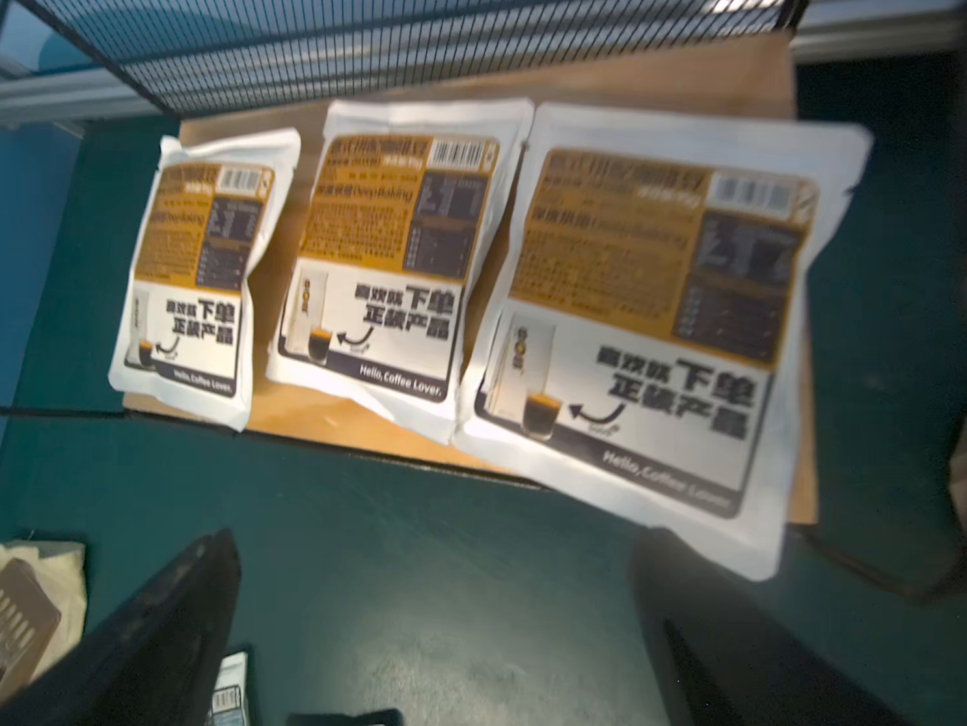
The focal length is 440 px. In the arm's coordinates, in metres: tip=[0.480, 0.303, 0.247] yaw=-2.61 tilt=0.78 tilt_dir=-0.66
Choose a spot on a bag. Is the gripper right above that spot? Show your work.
Bag: pixel (223, 181)
Where the gripper would land: (539, 484)
Offset right in the picture: about -0.112 m
Offset up in the picture: about 0.131 m
Picture right, in the arm's axes = (cos(yaw), sin(yaw)) = (cos(-2.61), sin(-2.61)) = (-0.862, -0.507)
Picture up, in the arm's axes = (-sin(yaw), cos(yaw)) = (0.507, -0.862)
Move = offset right * picture right + offset up * picture up = -0.112 * (-0.862, -0.507) + 0.131 * (0.507, -0.862) = (0.163, -0.056) m
Target = tip + move = (0.480, 0.303) + (0.163, -0.056) = (0.643, 0.247) m
Distance to move = sqrt(0.163^2 + (-0.056)^2) = 0.172 m
Lined up (within 0.02 m)? 0.172 >= 0.02, so no
